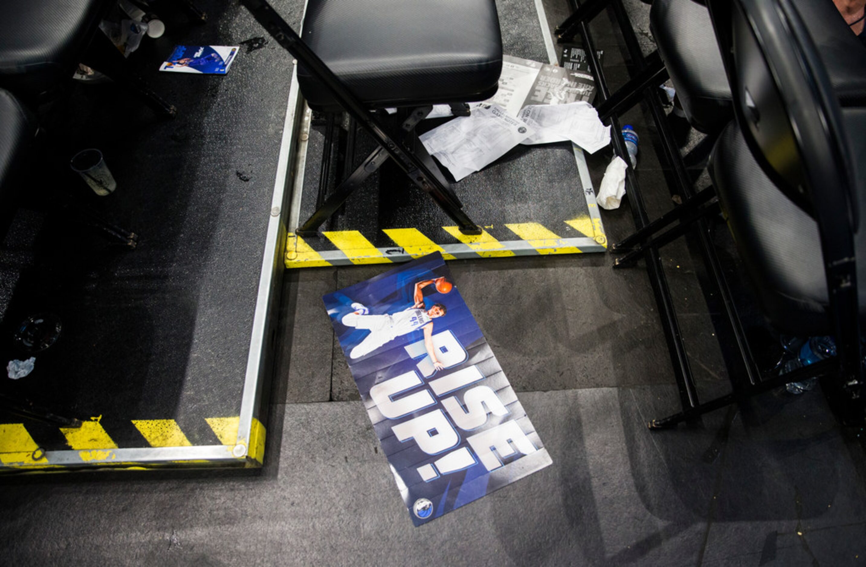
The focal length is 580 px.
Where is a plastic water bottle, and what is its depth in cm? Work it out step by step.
Position in the image: (808, 358)
Endpoints: (789, 391), (826, 337)
Size in the image = √((826 - 789)² + (391 - 337)²) = 65 px
Real size ≈ 14.0 cm
Depth = focal length · real size / size in the image = 580 · 14.0 / 65 = 124.9 cm
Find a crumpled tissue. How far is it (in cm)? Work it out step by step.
Position in the image: (612, 184)
Endpoints: (606, 208), (619, 157)
Size in the image = √((619 - 606)² + (208 - 157)²) = 53 px
Real size ≈ 13.0 cm
Depth = focal length · real size / size in the image = 580 · 13.0 / 53 = 142.3 cm
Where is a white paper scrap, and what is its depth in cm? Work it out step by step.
Position in the image: (475, 139)
Endpoints: (430, 153), (526, 124)
Size in the image = √((526 - 430)² + (153 - 124)²) = 100 px
Real size ≈ 25.7 cm
Depth = focal length · real size / size in the image = 580 · 25.7 / 100 = 149.1 cm
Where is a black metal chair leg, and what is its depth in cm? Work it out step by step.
Position in the image: (747, 393)
Endpoints: (647, 426), (837, 362)
Size in the image = √((837 - 647)² + (426 - 362)²) = 200 px
Real size ≈ 35.4 cm
Depth = focal length · real size / size in the image = 580 · 35.4 / 200 = 102.7 cm
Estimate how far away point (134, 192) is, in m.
1.429
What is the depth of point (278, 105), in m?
1.536
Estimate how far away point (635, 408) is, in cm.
123.4
